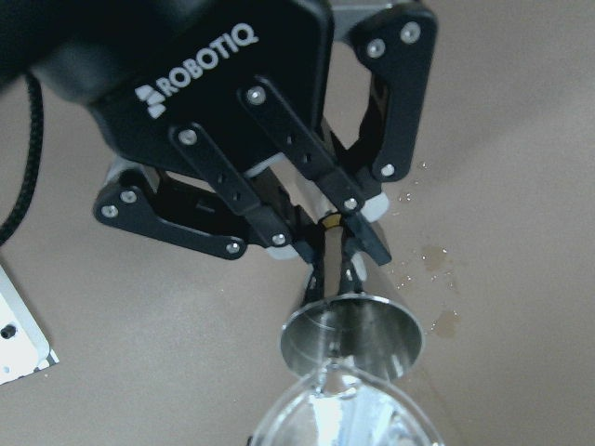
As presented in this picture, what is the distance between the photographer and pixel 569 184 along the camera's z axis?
276 mm

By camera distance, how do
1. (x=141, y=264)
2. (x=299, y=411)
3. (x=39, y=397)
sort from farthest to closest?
(x=39, y=397), (x=141, y=264), (x=299, y=411)

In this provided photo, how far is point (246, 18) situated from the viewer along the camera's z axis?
103 mm

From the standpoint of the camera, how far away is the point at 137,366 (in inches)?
14.57

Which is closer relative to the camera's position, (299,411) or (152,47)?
(152,47)

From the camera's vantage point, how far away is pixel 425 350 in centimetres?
32.3

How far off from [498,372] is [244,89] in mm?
299

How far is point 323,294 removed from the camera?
0.452 ft

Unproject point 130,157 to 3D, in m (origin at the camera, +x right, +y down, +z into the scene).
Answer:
(-0.050, -0.019, 0.128)

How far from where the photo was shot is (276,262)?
0.324m

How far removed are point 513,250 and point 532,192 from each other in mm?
41

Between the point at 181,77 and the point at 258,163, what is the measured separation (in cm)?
3.4

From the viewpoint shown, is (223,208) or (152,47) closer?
(152,47)

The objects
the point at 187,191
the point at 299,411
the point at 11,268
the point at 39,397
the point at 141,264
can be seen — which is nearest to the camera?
the point at 299,411

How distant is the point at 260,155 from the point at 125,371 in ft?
1.039

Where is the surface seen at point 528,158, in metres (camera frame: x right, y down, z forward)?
(0.148, -0.041, 0.276)

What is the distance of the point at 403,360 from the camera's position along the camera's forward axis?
14.8 centimetres

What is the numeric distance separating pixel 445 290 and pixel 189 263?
19.4 centimetres

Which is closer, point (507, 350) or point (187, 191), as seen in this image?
point (187, 191)

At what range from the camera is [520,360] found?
31.3 cm

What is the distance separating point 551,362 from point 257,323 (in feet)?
0.715

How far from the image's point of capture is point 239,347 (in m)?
0.349

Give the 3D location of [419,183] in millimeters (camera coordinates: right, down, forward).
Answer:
(82, -26, 291)
